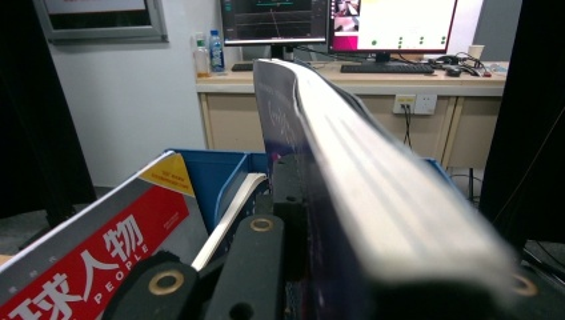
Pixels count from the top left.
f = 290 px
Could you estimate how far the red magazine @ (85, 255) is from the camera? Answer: about 0.19 m
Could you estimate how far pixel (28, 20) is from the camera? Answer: about 1.13 m
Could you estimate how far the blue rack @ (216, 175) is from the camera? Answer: about 0.29 m
